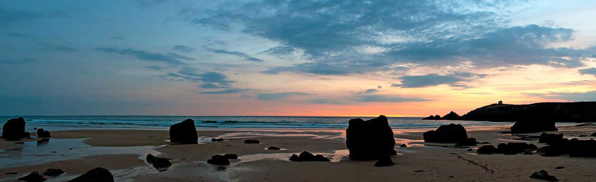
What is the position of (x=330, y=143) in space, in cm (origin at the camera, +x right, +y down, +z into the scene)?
(166, 280, 2079)

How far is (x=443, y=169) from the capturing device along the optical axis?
10835 millimetres

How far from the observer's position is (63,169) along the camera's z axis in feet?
33.0

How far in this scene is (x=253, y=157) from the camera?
46.1 ft

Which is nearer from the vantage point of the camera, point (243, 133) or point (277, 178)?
point (277, 178)

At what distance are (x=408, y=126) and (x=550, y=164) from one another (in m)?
42.3

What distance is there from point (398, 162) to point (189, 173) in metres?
6.55

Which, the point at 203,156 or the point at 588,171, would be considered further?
the point at 203,156

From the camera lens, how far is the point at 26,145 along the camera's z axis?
1766cm

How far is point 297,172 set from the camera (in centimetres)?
1031

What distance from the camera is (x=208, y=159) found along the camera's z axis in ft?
42.6

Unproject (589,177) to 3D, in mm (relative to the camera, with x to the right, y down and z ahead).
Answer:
(5934, 1801, 8504)

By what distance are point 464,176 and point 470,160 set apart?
3454 millimetres

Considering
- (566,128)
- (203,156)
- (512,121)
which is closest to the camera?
(203,156)

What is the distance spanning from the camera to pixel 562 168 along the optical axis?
32.2ft

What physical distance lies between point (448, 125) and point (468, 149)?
5.81 meters

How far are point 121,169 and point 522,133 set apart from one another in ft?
103

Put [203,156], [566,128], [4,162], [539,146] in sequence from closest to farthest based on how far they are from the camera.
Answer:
1. [4,162]
2. [203,156]
3. [539,146]
4. [566,128]

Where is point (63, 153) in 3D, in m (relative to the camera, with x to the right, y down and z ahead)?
(-9.13, 2.41, 14.20)

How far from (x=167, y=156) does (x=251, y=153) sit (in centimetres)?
335

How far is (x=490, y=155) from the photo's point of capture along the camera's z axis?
1407 cm

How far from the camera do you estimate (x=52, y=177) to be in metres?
8.87
